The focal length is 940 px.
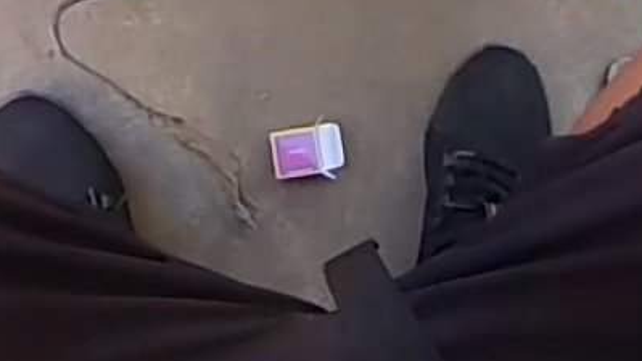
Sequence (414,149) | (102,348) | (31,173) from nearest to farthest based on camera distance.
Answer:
(102,348)
(31,173)
(414,149)

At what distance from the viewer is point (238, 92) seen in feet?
2.537

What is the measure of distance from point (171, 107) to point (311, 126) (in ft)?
0.374

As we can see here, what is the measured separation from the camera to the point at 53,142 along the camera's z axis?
71.5cm

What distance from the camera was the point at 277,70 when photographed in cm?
77.7

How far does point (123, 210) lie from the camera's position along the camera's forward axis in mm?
728

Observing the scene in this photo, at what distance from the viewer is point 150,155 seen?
764 millimetres

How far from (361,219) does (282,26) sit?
0.171 meters

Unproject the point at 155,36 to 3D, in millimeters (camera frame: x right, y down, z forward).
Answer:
(-135, -117, 771)

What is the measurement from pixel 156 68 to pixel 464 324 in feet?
1.348

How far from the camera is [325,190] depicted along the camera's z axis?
0.772m

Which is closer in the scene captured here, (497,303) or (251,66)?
(497,303)

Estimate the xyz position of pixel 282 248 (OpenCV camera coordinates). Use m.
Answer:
(-0.031, 0.056, 0.775)

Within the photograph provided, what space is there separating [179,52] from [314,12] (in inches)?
4.54

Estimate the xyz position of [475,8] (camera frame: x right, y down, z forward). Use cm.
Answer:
(13.0, -14.4, 78.6)

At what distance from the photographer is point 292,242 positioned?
0.776m

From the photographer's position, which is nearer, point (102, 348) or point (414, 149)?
point (102, 348)

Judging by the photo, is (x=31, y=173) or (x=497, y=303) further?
(x=31, y=173)

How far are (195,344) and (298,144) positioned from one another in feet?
1.128

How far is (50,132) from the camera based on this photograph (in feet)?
2.353

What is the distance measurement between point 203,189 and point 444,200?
0.197 metres

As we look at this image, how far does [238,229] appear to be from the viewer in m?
0.771

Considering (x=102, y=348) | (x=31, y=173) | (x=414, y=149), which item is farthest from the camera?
(x=414, y=149)
